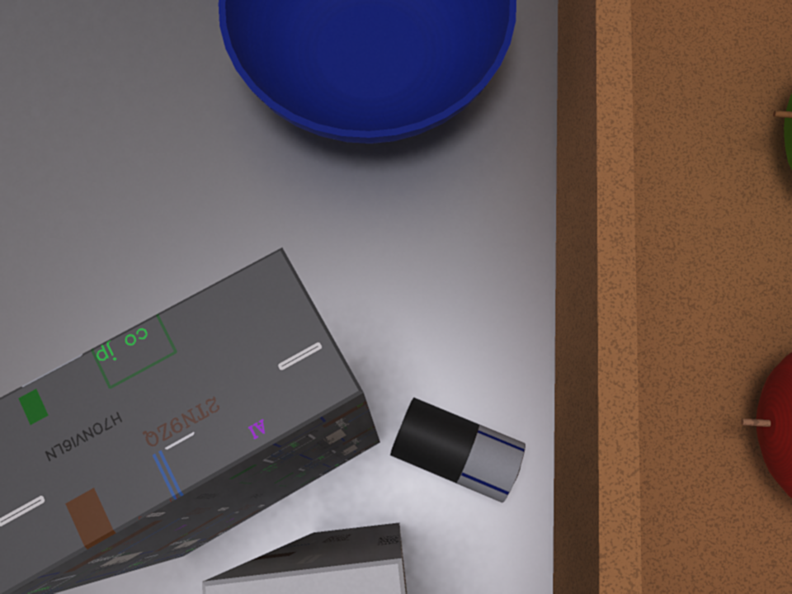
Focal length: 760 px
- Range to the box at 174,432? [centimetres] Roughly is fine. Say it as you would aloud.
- Sixteen centimetres
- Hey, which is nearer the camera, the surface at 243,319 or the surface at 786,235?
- The surface at 243,319
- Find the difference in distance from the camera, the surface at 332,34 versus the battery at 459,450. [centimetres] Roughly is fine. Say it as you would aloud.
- Seven centimetres
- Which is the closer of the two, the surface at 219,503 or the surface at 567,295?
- The surface at 219,503
